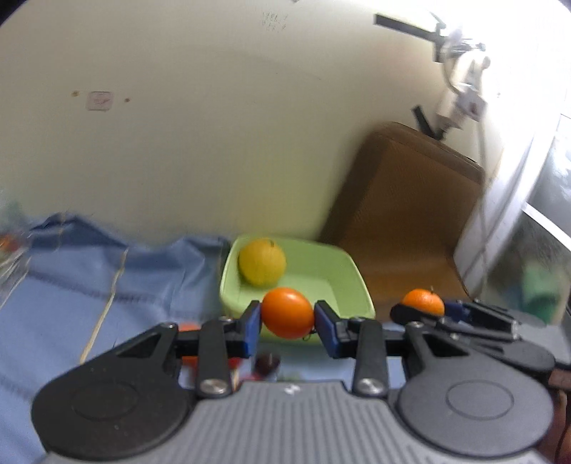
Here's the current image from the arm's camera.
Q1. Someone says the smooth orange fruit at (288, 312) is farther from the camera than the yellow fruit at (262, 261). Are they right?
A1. No.

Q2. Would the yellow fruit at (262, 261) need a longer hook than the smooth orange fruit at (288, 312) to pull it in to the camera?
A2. Yes.

